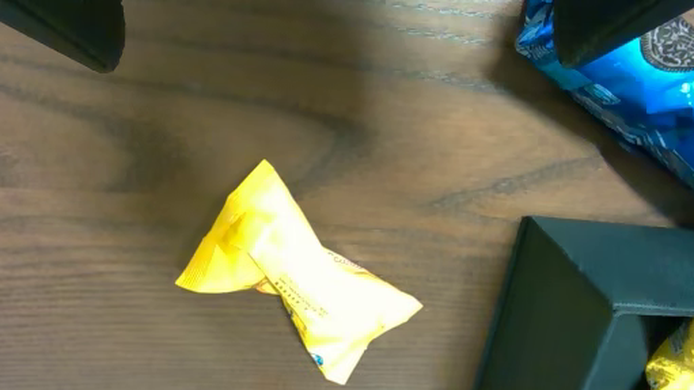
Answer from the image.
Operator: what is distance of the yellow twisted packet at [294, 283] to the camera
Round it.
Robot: I'd estimate 19 centimetres.
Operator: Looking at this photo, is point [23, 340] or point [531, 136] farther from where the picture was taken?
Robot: Point [23, 340] is the farther one.
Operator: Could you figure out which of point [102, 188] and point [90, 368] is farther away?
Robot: The farther one is point [90, 368].
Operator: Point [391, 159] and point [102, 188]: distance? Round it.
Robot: Close to 14 centimetres.
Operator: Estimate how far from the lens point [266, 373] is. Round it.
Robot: 26 centimetres or so.
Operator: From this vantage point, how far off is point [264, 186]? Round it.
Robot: It's about 19 centimetres away.
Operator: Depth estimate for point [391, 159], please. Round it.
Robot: Approximately 21 centimetres.
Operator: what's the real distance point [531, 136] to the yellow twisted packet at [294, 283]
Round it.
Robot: Somewhere around 13 centimetres.
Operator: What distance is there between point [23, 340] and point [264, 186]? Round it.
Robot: I'd say 18 centimetres.
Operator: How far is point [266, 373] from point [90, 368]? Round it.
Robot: Best guess: 10 centimetres.
